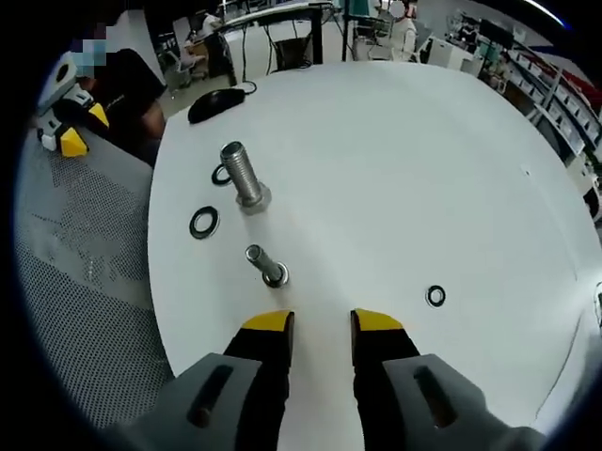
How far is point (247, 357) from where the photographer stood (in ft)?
0.22

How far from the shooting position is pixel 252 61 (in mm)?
1332

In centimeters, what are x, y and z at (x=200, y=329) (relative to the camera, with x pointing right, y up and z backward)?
(-9.4, -8.9, -13.1)

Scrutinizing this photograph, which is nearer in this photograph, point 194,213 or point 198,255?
point 198,255

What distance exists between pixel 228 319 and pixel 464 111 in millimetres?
527

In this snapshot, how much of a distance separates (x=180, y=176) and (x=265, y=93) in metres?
0.22

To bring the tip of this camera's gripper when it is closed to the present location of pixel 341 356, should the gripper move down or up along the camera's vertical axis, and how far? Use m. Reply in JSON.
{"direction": "down", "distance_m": 0.041}

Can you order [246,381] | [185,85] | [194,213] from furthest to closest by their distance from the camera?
[185,85], [194,213], [246,381]

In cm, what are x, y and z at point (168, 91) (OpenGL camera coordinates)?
(-260.4, 240.7, -226.6)

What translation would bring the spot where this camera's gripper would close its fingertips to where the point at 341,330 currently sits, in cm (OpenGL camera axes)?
(1.0, -2.2, -0.1)

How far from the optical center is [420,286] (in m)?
0.14

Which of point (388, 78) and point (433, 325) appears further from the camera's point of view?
point (388, 78)

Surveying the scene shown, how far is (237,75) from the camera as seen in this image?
143.2 centimetres

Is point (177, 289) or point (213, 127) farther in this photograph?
point (213, 127)

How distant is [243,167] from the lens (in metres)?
0.14

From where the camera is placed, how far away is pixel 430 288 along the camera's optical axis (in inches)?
5.39

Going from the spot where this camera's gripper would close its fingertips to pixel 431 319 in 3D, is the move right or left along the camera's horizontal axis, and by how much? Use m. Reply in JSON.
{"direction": "right", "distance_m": 0.084}

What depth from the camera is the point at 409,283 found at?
0.14 metres

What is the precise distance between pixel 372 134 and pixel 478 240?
17.7cm

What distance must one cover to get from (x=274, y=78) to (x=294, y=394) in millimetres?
509

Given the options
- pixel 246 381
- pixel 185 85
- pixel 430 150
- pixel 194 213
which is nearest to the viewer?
pixel 246 381

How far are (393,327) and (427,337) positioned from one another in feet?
0.24

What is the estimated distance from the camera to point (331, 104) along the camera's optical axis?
0.870 feet

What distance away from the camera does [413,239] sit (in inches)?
6.24

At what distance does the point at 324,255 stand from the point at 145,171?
0.999 ft

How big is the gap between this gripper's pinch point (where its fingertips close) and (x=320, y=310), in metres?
0.01

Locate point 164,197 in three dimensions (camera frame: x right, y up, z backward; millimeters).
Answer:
(-190, 34, -201)
